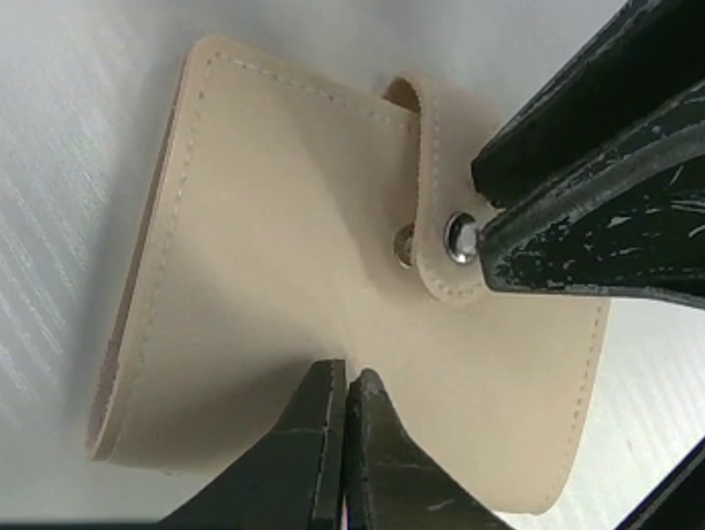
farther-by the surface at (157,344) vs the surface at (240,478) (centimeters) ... 4.3
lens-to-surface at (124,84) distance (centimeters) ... 14.3
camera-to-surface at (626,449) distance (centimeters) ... 21.0
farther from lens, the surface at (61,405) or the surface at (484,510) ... surface at (61,405)
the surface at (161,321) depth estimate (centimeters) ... 13.4
